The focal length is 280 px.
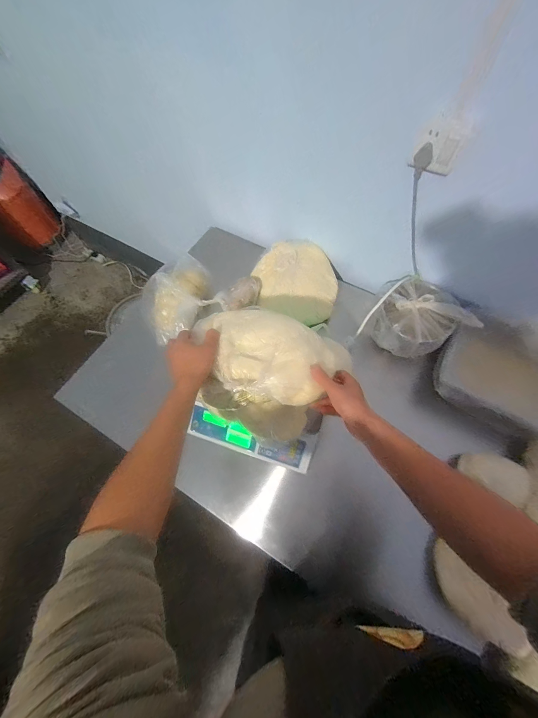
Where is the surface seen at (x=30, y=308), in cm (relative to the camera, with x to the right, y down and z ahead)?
(-171.1, -36.5, 201.0)

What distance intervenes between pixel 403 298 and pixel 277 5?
756 millimetres

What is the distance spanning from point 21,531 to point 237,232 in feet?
6.209

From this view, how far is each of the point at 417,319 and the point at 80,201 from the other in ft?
6.530

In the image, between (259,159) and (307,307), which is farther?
(259,159)

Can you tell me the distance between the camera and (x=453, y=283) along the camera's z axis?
0.824 metres

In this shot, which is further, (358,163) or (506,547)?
(358,163)

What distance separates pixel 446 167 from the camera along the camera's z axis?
559 millimetres

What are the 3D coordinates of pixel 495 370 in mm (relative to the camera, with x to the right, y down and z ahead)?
(581, 29, 721)

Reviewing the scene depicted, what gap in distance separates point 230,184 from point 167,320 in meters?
0.633

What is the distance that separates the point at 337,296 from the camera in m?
0.891

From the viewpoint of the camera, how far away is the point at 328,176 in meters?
0.847

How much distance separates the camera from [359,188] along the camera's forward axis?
2.637ft

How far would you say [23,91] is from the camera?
4.347 feet

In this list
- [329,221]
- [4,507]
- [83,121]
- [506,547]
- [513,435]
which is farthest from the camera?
[4,507]

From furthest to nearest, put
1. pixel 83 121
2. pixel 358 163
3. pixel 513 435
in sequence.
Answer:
pixel 83 121, pixel 358 163, pixel 513 435

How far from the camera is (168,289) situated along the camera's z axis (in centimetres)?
79.9

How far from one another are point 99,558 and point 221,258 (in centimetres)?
99.1

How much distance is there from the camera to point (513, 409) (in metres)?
0.696

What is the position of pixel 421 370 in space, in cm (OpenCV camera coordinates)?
(42.8, 3.1, 78.9)

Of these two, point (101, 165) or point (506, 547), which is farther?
point (101, 165)

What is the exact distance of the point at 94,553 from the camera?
275 mm

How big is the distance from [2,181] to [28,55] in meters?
1.046
